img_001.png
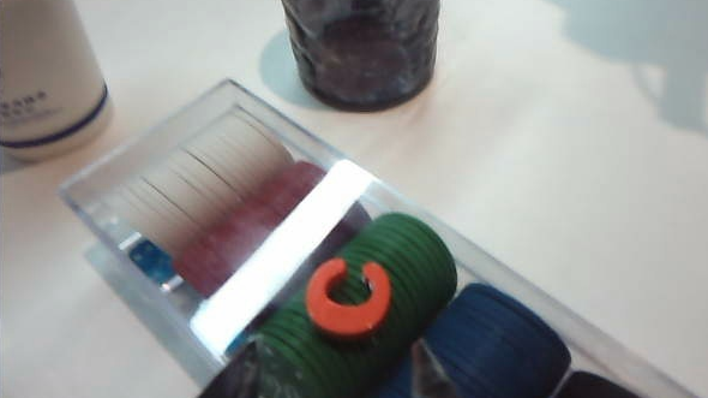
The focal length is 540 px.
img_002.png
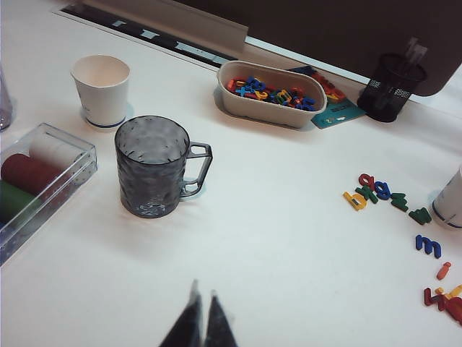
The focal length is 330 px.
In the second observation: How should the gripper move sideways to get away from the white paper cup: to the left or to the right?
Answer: right
